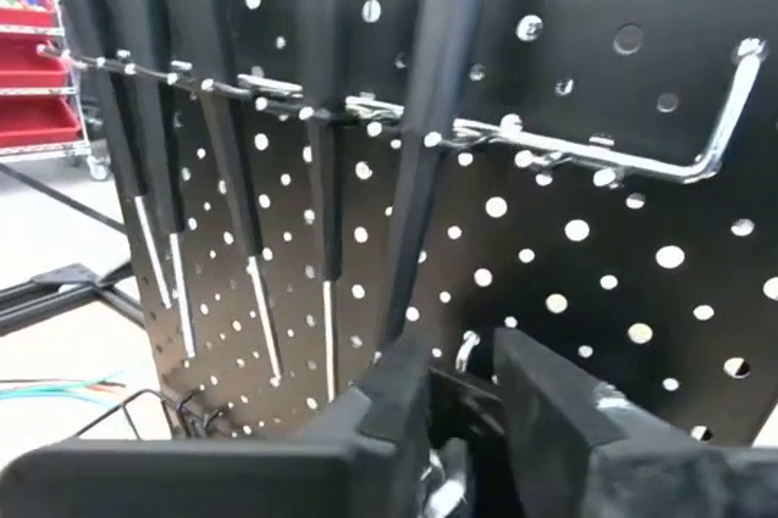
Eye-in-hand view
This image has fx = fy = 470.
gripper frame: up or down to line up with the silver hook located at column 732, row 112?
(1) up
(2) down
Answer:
1
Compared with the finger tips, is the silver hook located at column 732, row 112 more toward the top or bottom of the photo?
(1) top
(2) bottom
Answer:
1
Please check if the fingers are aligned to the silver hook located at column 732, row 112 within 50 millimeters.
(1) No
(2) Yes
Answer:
1
